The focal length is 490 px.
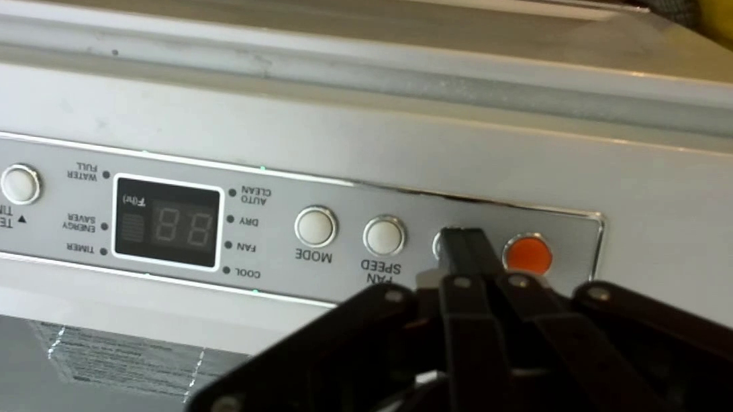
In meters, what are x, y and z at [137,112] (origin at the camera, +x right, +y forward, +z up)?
(-0.084, 0.183, 0.035)

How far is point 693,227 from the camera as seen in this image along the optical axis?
0.172 m

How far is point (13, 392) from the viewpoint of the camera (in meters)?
0.282

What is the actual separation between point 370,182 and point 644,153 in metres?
0.096

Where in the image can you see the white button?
[435,244]

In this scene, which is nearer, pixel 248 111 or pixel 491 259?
pixel 491 259

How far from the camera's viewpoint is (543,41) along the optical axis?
0.207m

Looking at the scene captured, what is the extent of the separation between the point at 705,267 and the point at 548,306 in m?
0.098

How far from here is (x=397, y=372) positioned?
12.4 centimetres

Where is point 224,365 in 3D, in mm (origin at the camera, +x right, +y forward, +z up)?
(-67, 234, -75)

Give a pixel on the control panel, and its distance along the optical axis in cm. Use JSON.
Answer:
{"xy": [348, 222], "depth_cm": 18.2}

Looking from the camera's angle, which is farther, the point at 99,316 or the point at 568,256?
the point at 99,316

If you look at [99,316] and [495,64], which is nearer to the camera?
[495,64]

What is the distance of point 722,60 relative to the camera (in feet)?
0.650

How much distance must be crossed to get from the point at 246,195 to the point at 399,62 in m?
0.075

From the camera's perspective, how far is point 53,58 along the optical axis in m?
0.191

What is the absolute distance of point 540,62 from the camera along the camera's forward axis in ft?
0.572

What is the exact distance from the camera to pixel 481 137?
173mm

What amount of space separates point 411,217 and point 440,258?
0.90 inches
